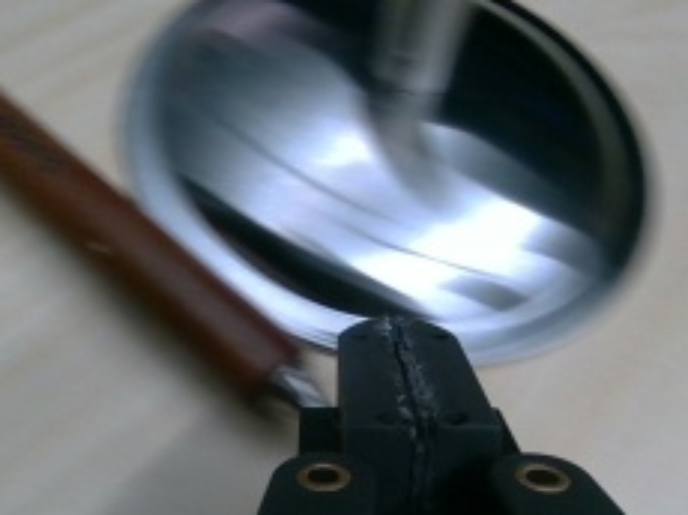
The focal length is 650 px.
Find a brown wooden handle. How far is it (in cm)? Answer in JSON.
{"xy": [91, 214], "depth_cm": 14.3}
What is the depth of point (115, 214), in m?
0.144
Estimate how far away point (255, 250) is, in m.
0.155
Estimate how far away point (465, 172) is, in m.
0.176
